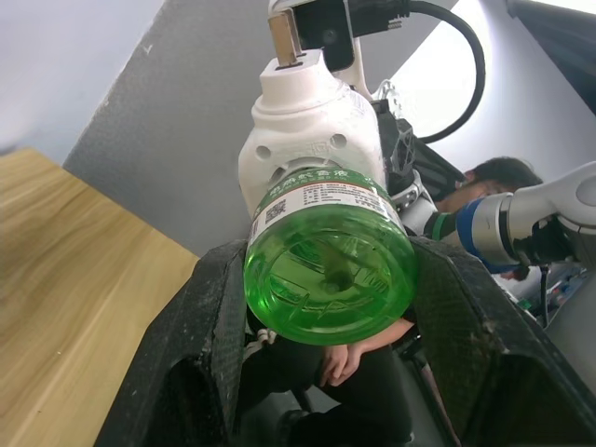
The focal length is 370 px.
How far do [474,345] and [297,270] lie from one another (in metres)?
0.046

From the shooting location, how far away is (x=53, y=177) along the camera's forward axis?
1.539 ft

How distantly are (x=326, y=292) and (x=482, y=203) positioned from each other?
10.61 inches

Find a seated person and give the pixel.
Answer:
(484, 182)

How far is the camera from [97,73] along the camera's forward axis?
0.545 metres

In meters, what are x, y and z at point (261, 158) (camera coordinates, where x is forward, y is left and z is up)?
(0.131, 0.013, 0.021)

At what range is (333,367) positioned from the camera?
2.646 ft

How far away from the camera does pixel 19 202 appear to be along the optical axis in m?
0.396

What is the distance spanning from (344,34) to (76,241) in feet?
1.219

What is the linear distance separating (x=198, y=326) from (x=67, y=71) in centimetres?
52.0

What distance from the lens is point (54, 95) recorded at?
471 mm

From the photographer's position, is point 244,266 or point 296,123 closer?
point 244,266

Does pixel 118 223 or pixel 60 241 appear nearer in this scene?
pixel 60 241

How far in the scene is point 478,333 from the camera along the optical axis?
61 millimetres

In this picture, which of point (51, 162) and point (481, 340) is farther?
point (51, 162)

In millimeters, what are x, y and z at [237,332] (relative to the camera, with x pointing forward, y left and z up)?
(78, 13, -25)

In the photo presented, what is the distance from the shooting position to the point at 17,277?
327 millimetres

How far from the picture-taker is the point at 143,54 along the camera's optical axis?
62.6cm
